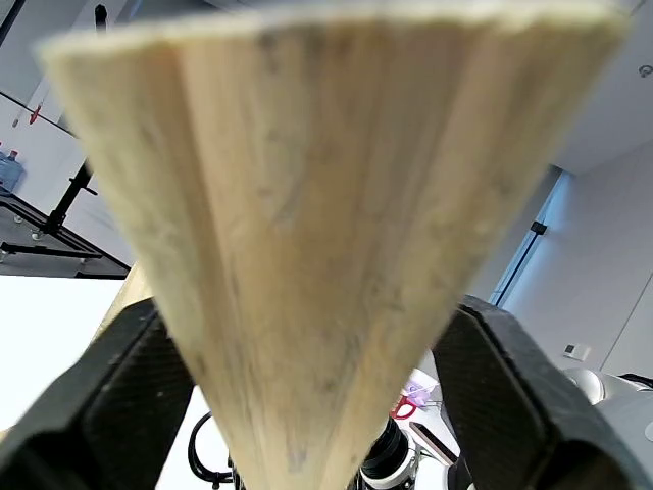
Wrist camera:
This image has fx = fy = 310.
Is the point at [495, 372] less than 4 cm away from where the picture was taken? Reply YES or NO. NO.
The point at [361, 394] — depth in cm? 7.2 cm.
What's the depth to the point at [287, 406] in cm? It's about 7.1 cm away.
